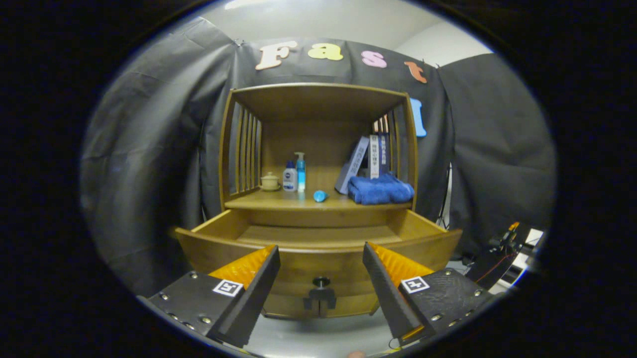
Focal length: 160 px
the small lidded cup at pixel x=269, y=180 depth from viewpoint: 597mm
the folded blue towel at pixel x=380, y=189 distance to camera: 397mm
the blue pump bottle at pixel x=300, y=171 depth value: 642mm
the blue pump bottle at pixel x=300, y=171 → the small lidded cup at pixel x=269, y=180 length: 127mm
